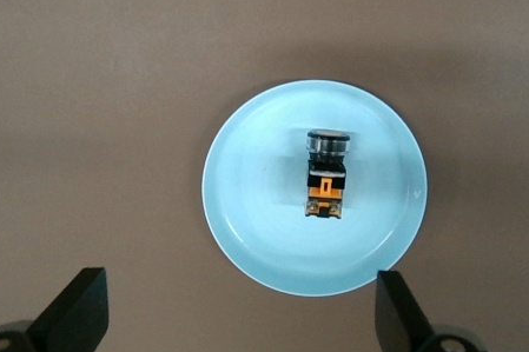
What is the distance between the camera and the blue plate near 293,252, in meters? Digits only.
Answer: 0.399
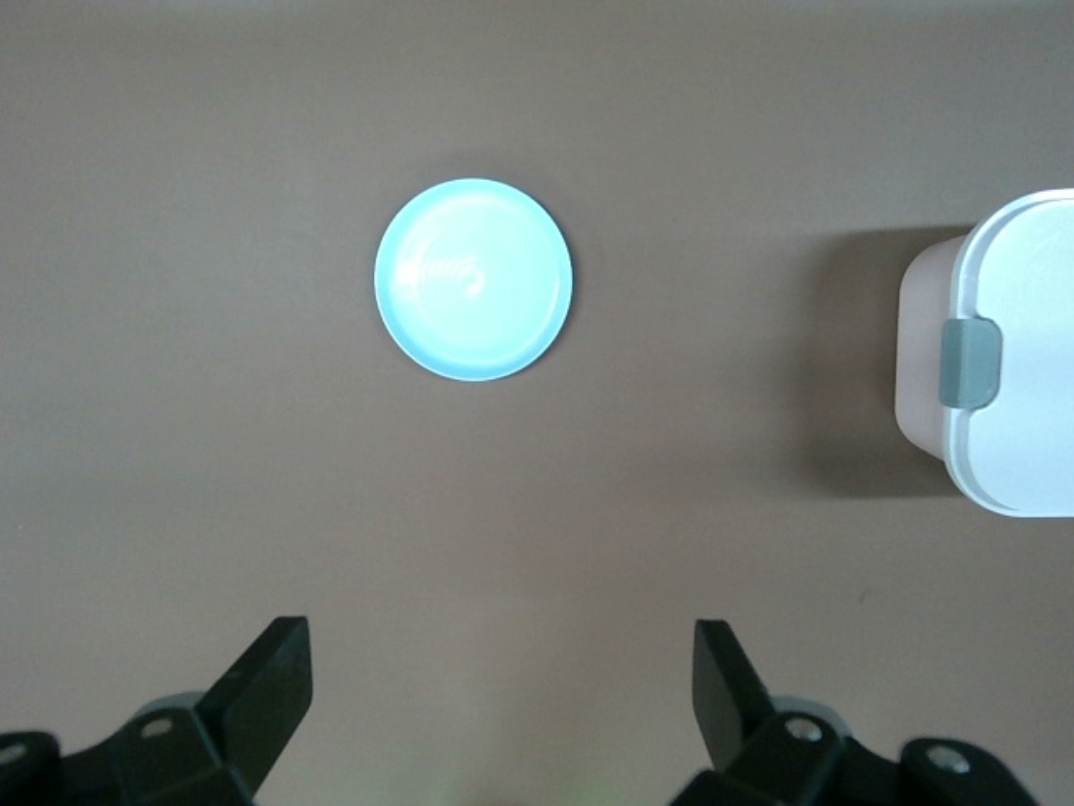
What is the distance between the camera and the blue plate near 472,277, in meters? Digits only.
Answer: 0.615
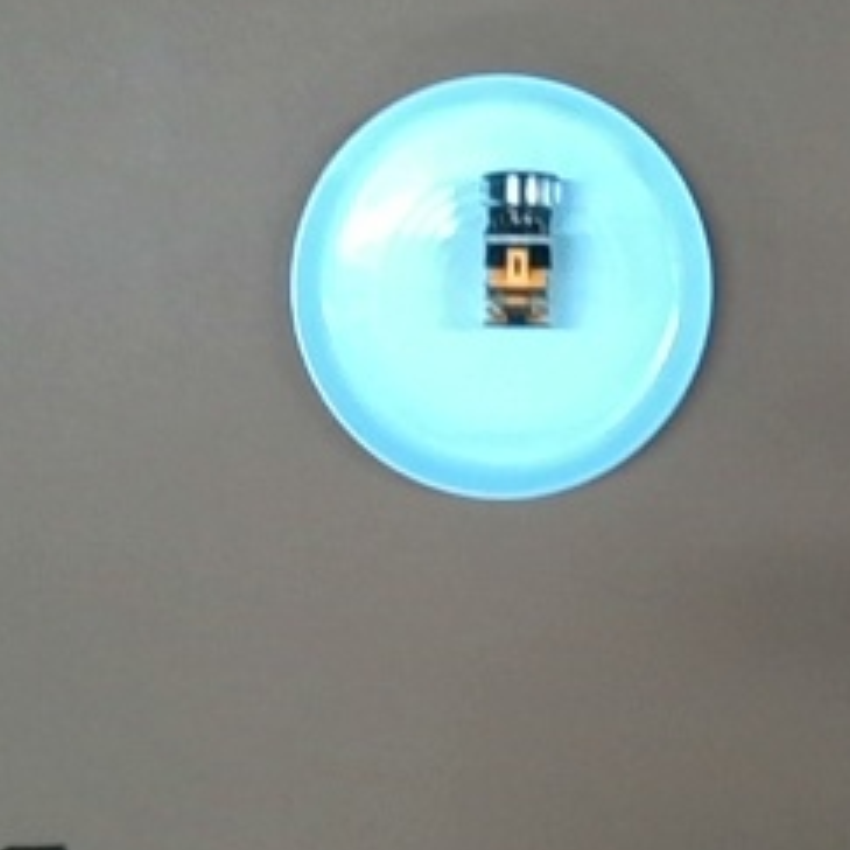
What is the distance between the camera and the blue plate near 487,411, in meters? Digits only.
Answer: 0.615
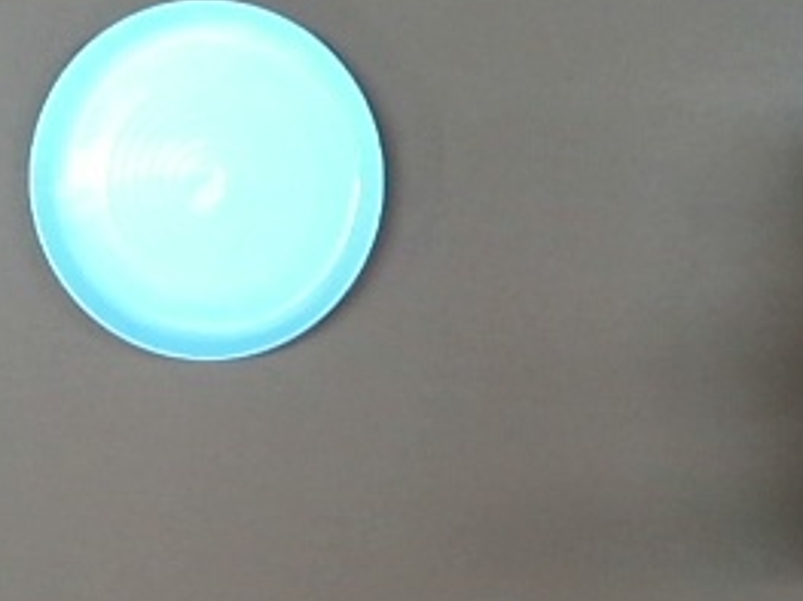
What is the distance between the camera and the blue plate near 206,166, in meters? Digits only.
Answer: 0.624
